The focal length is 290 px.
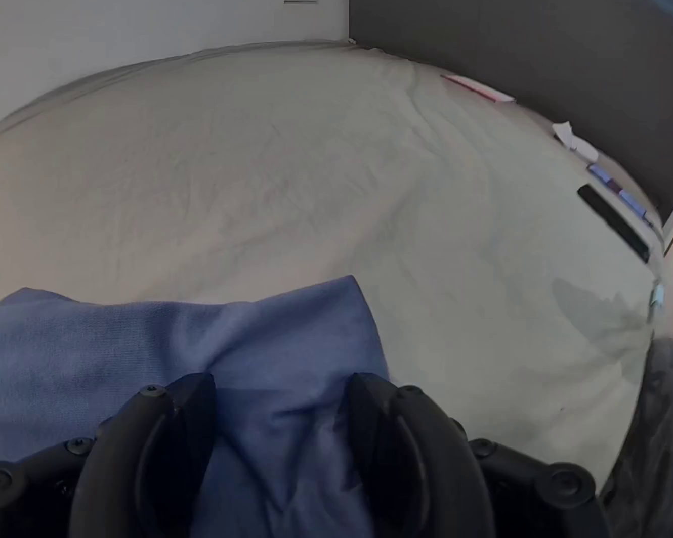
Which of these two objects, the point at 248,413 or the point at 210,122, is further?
the point at 210,122

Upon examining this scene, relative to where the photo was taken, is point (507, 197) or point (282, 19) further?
point (282, 19)

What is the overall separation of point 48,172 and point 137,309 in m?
0.33

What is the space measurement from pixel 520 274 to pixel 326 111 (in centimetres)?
33.4

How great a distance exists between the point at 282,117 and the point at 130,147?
211 millimetres

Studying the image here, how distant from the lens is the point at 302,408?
0.13 metres

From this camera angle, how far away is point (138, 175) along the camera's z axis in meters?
0.24

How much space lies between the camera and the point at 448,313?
180 mm

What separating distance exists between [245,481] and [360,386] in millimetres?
72

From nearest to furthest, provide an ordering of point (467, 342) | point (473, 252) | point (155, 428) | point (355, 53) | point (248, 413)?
point (155, 428), point (248, 413), point (467, 342), point (473, 252), point (355, 53)

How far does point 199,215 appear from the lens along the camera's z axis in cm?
20.9

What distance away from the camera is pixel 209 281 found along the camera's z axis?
0.558 ft

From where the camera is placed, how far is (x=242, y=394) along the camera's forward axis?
0.410ft

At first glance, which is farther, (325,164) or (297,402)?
(325,164)

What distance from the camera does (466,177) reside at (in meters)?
0.30

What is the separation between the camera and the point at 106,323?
0.12 metres

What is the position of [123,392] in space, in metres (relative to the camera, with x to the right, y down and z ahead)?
(-0.107, 0.068, 0.113)

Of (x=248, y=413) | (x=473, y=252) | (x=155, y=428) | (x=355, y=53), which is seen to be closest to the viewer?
(x=155, y=428)

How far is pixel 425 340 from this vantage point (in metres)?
0.17

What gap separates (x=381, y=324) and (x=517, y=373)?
99 millimetres

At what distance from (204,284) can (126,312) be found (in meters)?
0.05

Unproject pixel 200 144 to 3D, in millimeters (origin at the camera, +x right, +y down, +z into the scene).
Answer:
(-155, -146, 287)

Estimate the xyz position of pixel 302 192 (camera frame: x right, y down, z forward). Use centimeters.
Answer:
(-2.8, -6.6, 24.1)
